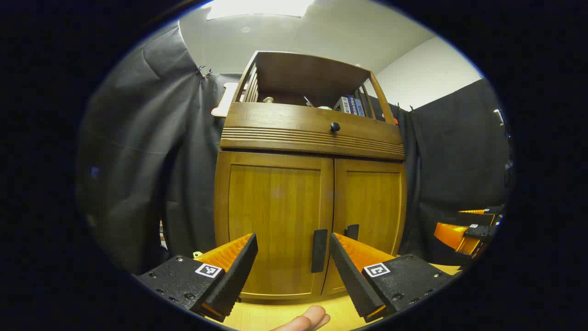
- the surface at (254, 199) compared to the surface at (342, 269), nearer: the surface at (342, 269)
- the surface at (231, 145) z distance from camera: 29.4 cm
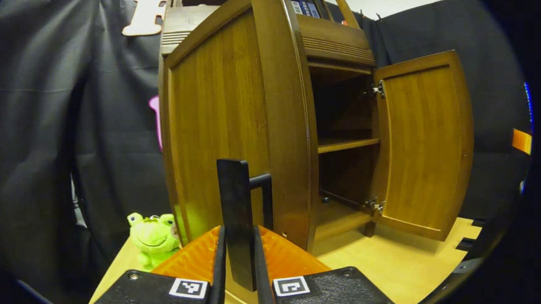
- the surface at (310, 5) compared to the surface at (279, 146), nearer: the surface at (279, 146)
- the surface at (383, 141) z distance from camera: 47.5 cm
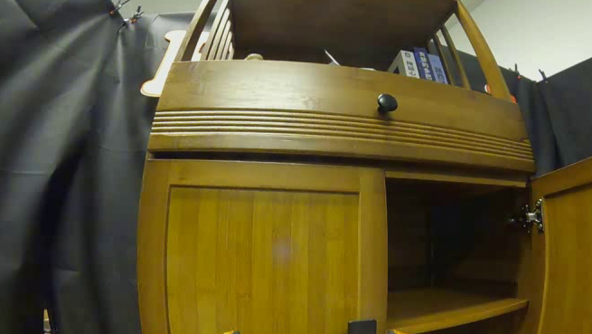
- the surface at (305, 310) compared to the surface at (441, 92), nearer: the surface at (305, 310)
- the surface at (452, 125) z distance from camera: 33.1 cm
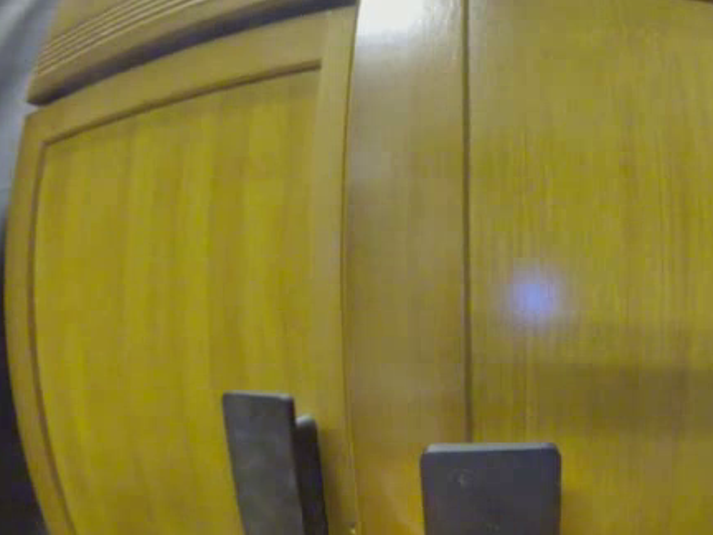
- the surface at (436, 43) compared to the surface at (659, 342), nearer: the surface at (659, 342)
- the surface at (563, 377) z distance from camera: 14.7 cm
